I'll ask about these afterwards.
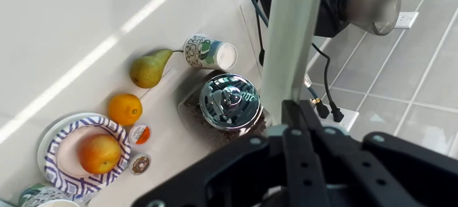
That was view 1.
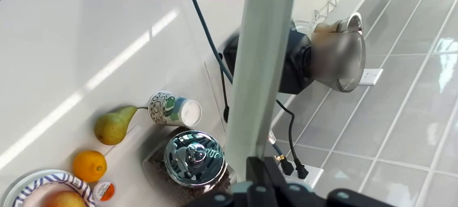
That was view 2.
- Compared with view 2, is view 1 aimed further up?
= no
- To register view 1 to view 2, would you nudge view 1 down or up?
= down
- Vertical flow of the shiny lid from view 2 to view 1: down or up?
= up
